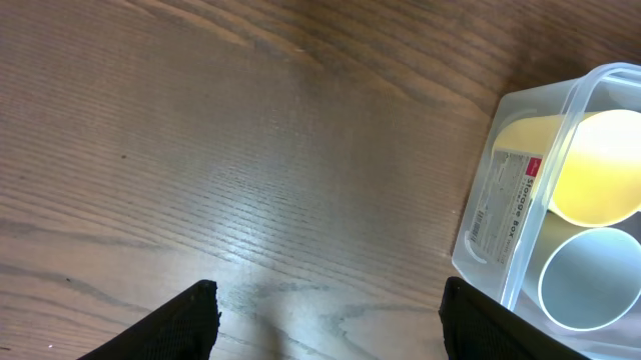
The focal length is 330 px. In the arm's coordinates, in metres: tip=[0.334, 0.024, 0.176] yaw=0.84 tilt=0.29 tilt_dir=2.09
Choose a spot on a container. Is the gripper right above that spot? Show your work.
Container: at (517, 173)
Spot straight below the gripper: (301, 180)
Error right in the picture ≈ 0.148 m
Error up in the picture ≈ 0.016 m
Picture right, in the arm's axes = (cos(yaw), sin(yaw)) = (cos(0.84), sin(0.84)) = (0.667, 0.745)
Picture up, in the arm's axes = (-sin(yaw), cos(yaw)) = (-0.745, 0.667)
Move = error right × picture right + error up × picture up = 0.148 × (0.667, 0.745) + 0.016 × (-0.745, 0.667) = (0.087, 0.121) m
Target = tip + move = (0.334, 0.024) + (0.087, 0.121) = (0.421, 0.145) m
Length of the move = √(0.087² + 0.121²) = 0.149 m
Lined up (within 0.02 m)? 0.149 ≥ 0.02, so no
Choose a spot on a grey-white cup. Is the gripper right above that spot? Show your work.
Grey-white cup: at (582, 284)
Spot straight below the gripper: (301, 180)
Error right in the picture ≈ 0.215 m
Error up in the picture ≈ -0.072 m
Picture right, in the arm's axes = (cos(yaw), sin(yaw)) = (cos(0.84), sin(0.84)) = (0.667, 0.745)
Picture up, in the arm's axes = (-sin(yaw), cos(yaw)) = (-0.745, 0.667)
Move = error right × picture right + error up × picture up = 0.215 × (0.667, 0.745) + (-0.072) × (-0.745, 0.667) = (0.197, 0.112) m
Target = tip + move = (0.334, 0.024) + (0.197, 0.112) = (0.531, 0.136) m
Length of the move = √(0.197² + 0.112²) = 0.227 m
Lined up (within 0.02 m)? 0.227 ≥ 0.02, so no
